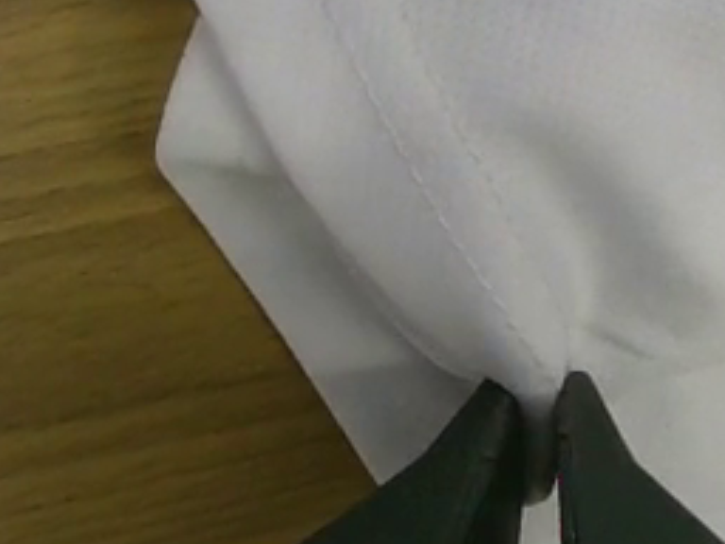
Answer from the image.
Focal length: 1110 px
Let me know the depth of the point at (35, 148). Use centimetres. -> ~13.5 centimetres
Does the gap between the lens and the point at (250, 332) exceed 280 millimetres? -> No
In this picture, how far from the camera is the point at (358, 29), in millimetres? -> ~126 millimetres
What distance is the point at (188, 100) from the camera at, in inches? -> ~5.2 inches
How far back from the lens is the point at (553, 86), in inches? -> ~5.0 inches
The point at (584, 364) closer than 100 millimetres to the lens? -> No
